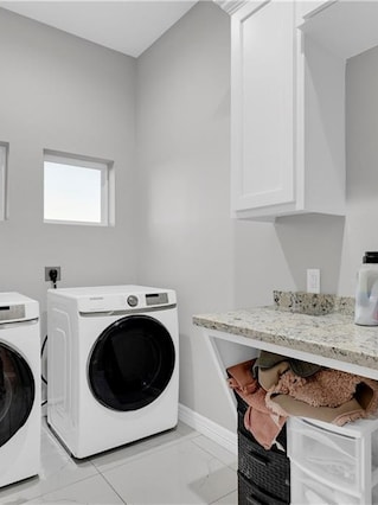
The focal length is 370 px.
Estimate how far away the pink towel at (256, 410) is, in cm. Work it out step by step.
Edges: (232, 365), (275, 444)
Physical size: about 35.6 cm
Apparent size = sqrt((275 - 232)^2 + (444 - 365)^2) = 90 px
Depth = focal length * physical size / apparent size = 370 * 35.6 / 90 = 146.4 cm
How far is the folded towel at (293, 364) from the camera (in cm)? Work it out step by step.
Edges: (256, 359), (323, 367)
Physical size: about 26.0 cm
Apparent size = sqrt((323 - 256)^2 + (367 - 359)^2) = 67 px
Depth = focal length * physical size / apparent size = 370 * 26.0 / 67 = 143.6 cm
